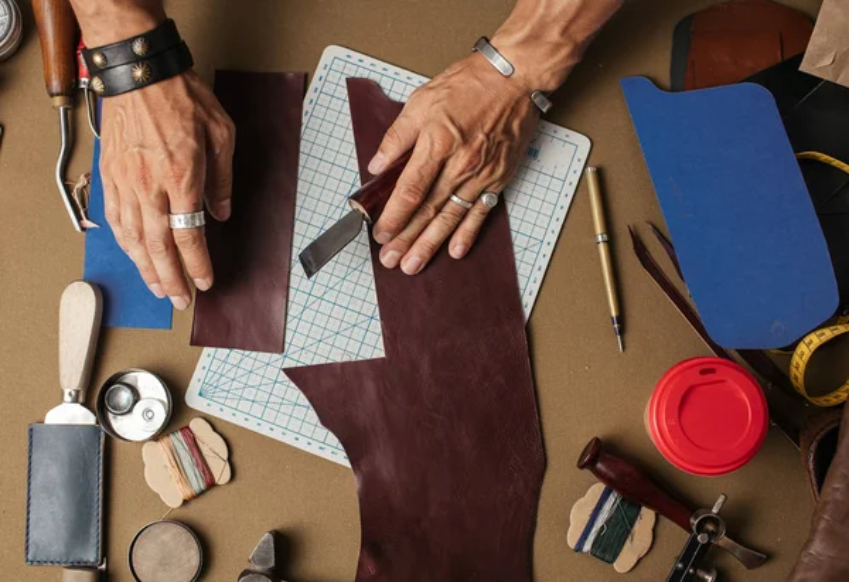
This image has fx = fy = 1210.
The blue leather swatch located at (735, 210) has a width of 10.9 centimeters.
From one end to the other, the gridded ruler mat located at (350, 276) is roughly 33.3 centimeters.
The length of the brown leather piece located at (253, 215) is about 21.2 centimeters.
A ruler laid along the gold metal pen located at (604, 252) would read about 14.4 centimeters.
